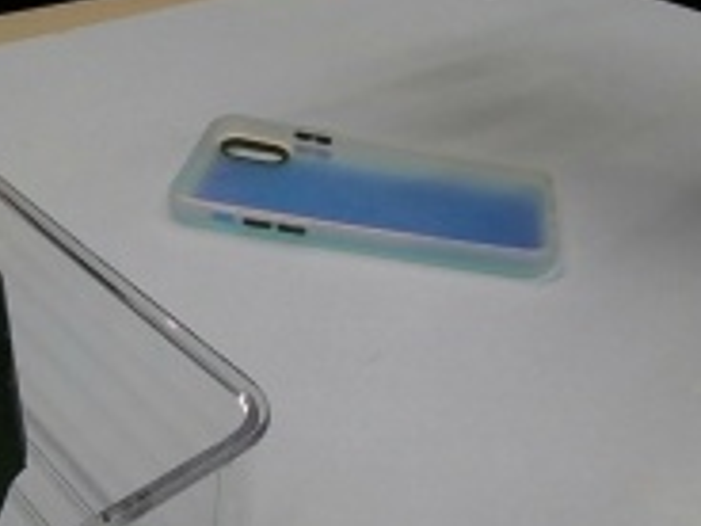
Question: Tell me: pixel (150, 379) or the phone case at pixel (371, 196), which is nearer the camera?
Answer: pixel (150, 379)

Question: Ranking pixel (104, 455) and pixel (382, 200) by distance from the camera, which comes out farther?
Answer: pixel (382, 200)

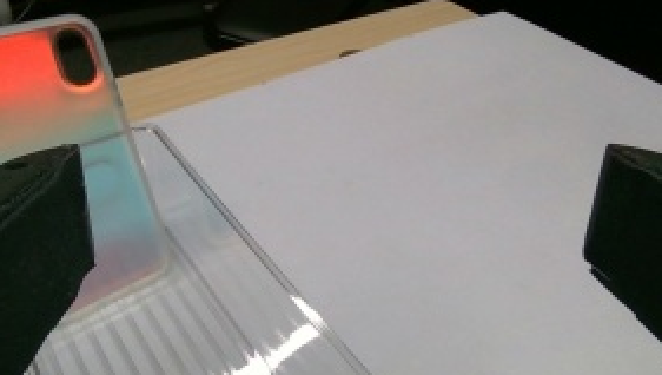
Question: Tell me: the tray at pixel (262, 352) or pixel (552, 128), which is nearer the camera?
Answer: tray at pixel (262, 352)

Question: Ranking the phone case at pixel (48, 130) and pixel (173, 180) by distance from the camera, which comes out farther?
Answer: pixel (173, 180)

